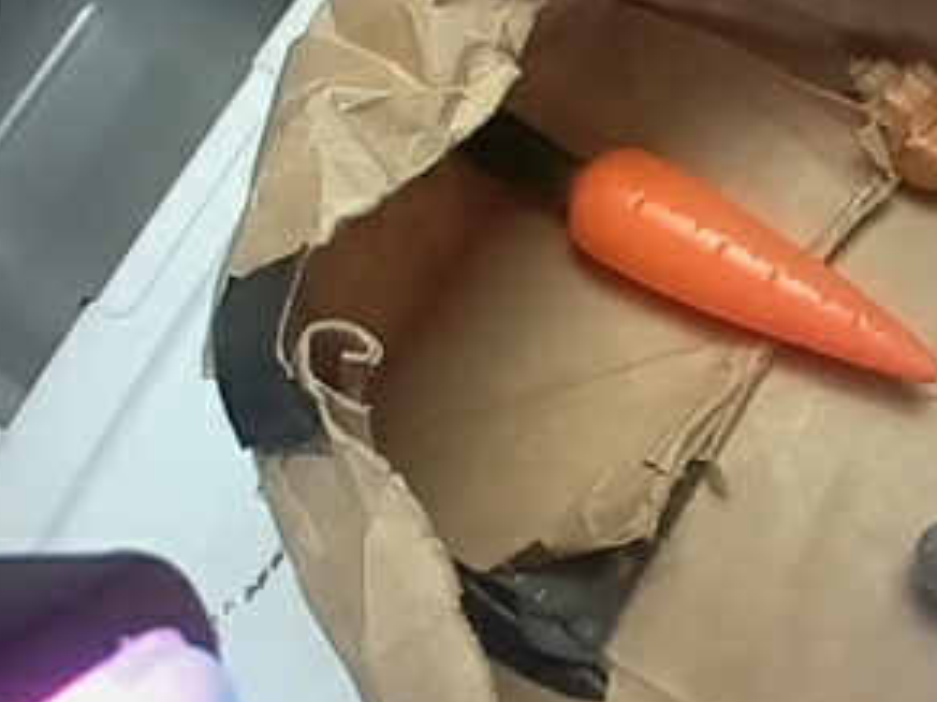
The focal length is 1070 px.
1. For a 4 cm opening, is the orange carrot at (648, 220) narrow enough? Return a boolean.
true
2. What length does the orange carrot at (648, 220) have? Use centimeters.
In the real world, the longest dimension of the orange carrot at (648, 220) is about 9.3 cm.
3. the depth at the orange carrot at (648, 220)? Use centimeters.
In this image, the depth of the orange carrot at (648, 220) is roughly 24.8 cm.
